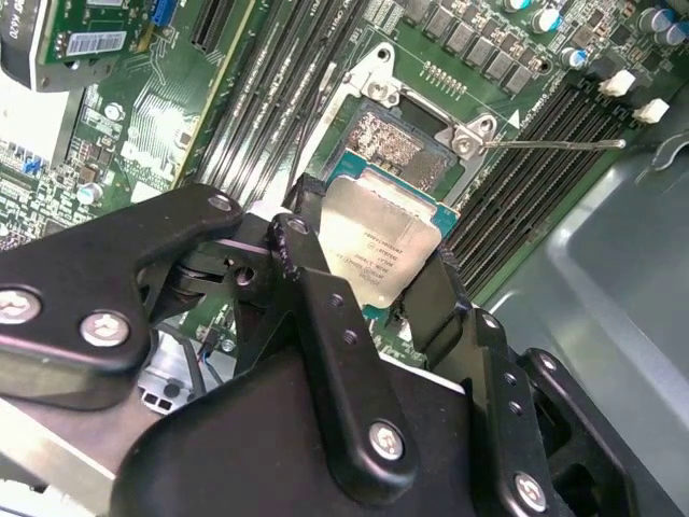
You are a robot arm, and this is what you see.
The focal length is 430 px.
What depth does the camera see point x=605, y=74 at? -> 16.8 centimetres
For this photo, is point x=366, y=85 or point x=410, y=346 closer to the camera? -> point x=366, y=85
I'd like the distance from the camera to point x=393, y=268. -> 15.4 centimetres
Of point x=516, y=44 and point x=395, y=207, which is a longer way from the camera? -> point x=516, y=44
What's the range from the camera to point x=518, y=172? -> 20.4 centimetres
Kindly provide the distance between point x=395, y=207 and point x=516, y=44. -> 10.0 centimetres
